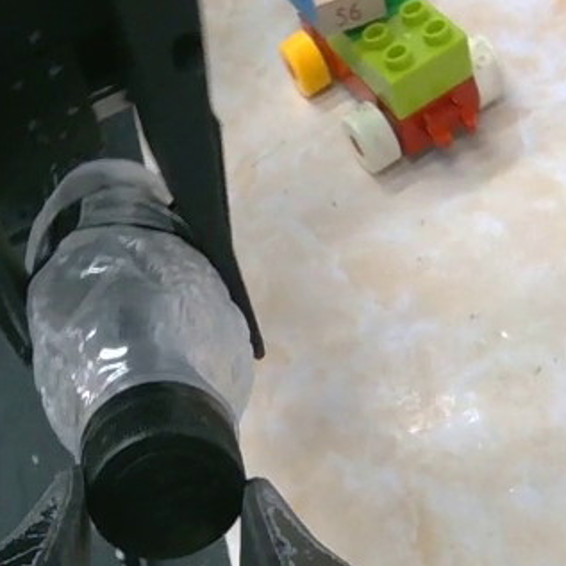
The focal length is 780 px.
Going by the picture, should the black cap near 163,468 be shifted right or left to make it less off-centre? right
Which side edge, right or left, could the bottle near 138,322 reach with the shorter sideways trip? left
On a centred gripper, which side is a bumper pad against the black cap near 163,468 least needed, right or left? right
